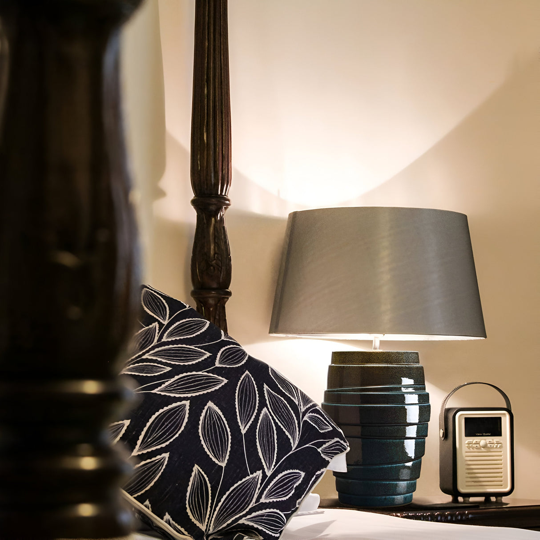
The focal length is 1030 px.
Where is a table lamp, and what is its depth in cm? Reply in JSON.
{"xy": [378, 306], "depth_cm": 185.3}
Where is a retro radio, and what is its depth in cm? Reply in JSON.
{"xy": [476, 449], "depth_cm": 199.3}
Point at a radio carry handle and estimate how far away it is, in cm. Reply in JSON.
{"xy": [457, 388], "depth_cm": 204.2}
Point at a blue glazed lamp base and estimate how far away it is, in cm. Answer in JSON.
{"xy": [378, 424], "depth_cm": 187.8}
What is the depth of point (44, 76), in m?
0.862
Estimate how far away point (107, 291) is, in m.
0.860
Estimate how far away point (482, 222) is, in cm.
230.1
